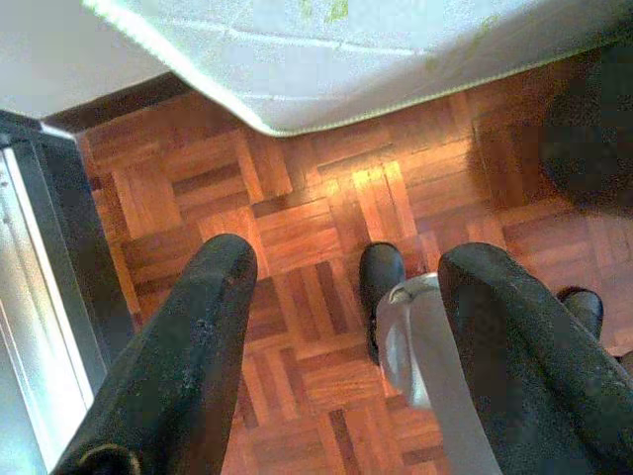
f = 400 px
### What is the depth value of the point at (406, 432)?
~26.7 inches

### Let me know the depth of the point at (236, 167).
~26.1 inches

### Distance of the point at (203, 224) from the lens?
~26.8 inches

